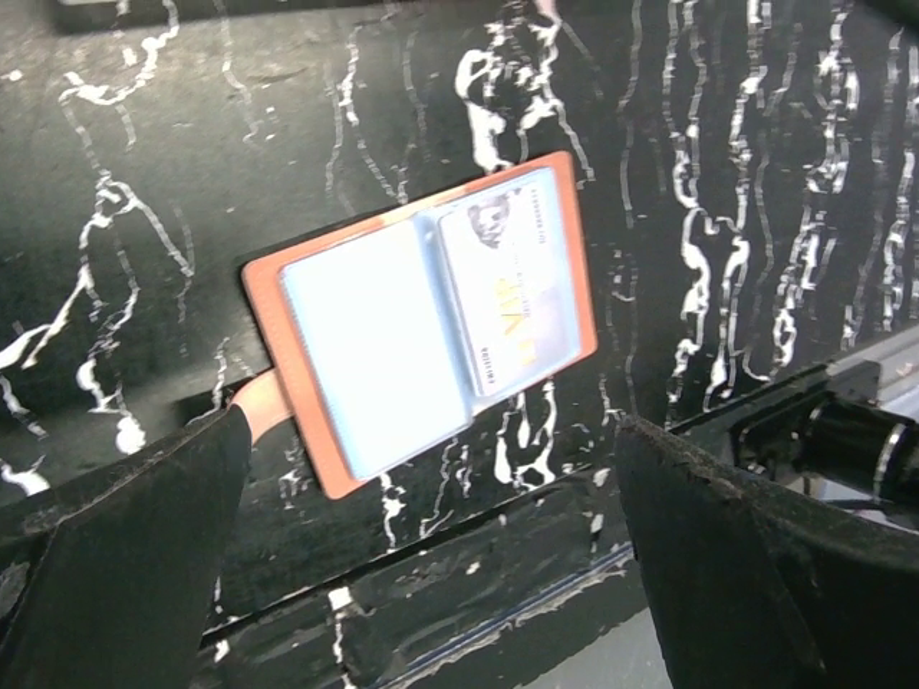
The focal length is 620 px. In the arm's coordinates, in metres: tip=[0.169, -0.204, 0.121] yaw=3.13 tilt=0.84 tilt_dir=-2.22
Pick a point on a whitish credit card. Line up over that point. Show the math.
Whitish credit card: pixel (504, 254)
Spot straight below the gripper: (281, 344)
Offset right in the image ~ 0.101 m
Offset up in the image ~ 0.029 m
Image right, in the arm's axes = (cos(yaw), sin(yaw)) = (cos(3.13), sin(3.13)) = (-1.000, 0.012)
Image up, in the arm's axes = (-sin(yaw), cos(yaw)) = (-0.012, -1.000)
Move = offset right * image right + offset up * image up = 0.101 * (-1.000, 0.012) + 0.029 * (-0.012, -1.000) = (-0.101, -0.028) m
Goal = tip + move = (0.169, -0.204) + (-0.101, -0.028) = (0.068, -0.232) m
Length of the move = sqrt((-0.101)**2 + (-0.028)**2) = 0.105 m
Lined up before moving (within 0.02 m)? 0.105 >= 0.02, so no
